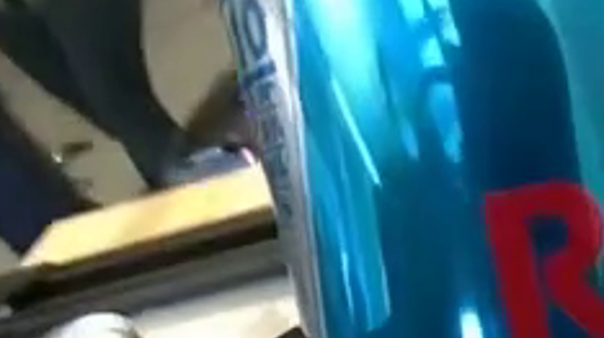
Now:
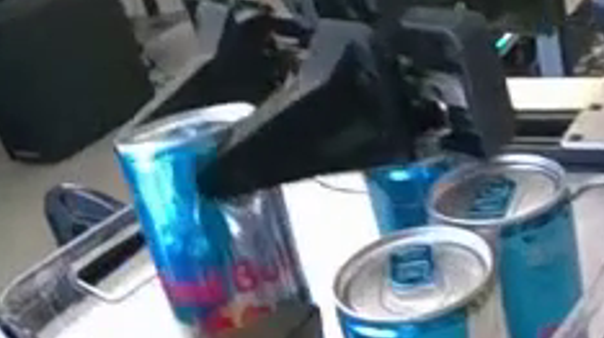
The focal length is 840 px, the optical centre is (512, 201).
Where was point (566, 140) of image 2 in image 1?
hidden
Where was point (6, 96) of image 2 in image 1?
out of view
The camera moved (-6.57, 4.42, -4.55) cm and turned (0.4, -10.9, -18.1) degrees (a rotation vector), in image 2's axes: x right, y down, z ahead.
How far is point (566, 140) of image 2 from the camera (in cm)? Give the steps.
Match in image 1: hidden, so can't triangulate
Depth by eye ≈ 63.3 cm
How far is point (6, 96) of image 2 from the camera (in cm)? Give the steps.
Match in image 1: out of view, so can't triangulate
Depth by eye ≈ 334.3 cm
